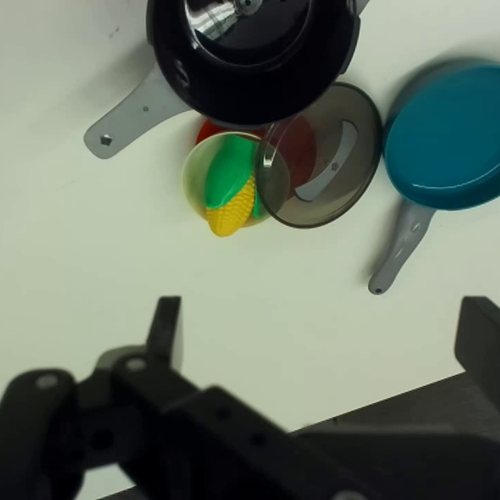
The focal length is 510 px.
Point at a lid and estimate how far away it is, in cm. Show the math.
Location: (318, 155)
Endpoints: (261, 199), (380, 121)
Size in pixels = √((380 - 261)² + (199 - 121)²) = 142 px
Physical size ≈ 11.2 cm
Depth = focal length · physical size / size in pixels = 510 · 11.2 / 142 = 40.2 cm
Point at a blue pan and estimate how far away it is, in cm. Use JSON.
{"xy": [469, 117], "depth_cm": 38.5}
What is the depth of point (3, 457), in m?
0.088
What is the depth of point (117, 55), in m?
0.371
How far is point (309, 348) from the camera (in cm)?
54.4
